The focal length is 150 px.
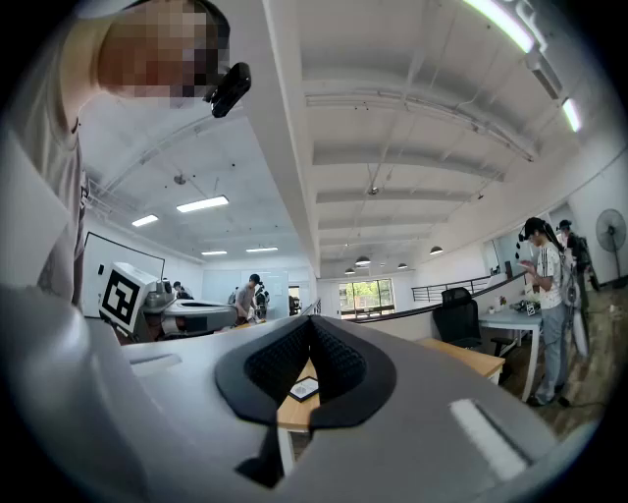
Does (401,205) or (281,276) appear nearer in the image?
(401,205)

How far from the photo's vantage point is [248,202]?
12.930 ft

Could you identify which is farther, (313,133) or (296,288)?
(296,288)

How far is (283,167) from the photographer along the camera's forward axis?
105.8 cm

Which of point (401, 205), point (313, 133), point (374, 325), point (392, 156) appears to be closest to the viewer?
point (374, 325)

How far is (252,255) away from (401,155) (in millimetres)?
6175

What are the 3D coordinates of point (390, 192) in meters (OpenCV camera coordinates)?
(2.259, -1.594, 3.900)

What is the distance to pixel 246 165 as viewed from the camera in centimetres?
268.2

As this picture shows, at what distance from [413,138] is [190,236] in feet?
26.161

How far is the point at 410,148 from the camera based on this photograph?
2335mm

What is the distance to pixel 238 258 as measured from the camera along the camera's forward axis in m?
6.052

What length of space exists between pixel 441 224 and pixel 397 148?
16.205 feet

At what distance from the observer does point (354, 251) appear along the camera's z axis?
7.031 metres

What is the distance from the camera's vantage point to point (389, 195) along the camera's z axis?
389.1 centimetres

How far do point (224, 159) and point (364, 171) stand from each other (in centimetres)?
303.0

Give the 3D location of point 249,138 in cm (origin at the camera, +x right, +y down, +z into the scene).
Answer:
(-108.0, -186.3, 209.5)

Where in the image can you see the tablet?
[304, 388]

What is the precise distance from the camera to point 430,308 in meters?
1.157
